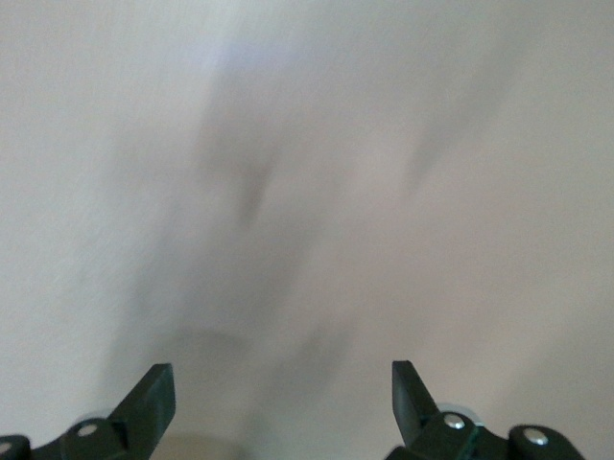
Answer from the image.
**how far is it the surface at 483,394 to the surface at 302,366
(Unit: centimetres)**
About 17.0 cm.

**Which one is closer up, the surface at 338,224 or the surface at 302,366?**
The surface at 338,224.

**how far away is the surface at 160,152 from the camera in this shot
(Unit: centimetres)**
About 20.0 cm.

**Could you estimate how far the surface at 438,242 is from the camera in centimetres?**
About 25.6 cm.

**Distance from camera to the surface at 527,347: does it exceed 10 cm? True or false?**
True.

